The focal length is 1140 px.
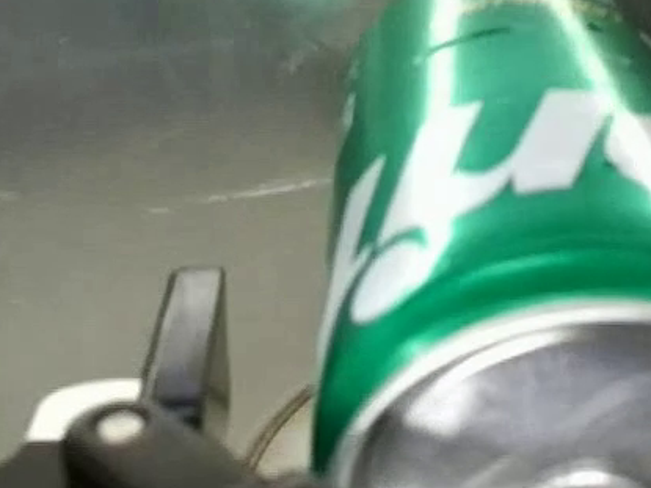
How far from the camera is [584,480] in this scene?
0.391 feet

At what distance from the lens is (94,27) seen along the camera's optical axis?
200 mm

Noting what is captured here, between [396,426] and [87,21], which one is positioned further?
[87,21]

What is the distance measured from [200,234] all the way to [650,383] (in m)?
0.12

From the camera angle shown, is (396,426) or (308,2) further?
(308,2)

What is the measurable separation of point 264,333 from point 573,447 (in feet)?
0.40

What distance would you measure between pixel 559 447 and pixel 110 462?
0.150ft

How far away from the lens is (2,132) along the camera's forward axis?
211 millimetres

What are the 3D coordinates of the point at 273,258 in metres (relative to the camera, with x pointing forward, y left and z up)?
(0.225, 0.010, -0.003)

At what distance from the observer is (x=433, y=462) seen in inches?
4.78

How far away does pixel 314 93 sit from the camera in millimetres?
206

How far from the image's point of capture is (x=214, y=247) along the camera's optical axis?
22.4 centimetres

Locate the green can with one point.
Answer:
(559, 254)

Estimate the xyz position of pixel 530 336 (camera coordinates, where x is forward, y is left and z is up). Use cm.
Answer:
(11.6, -2.1, -0.9)

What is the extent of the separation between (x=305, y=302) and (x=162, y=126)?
0.05 meters

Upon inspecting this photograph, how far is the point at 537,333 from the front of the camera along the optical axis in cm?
11.6

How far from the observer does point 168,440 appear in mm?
110
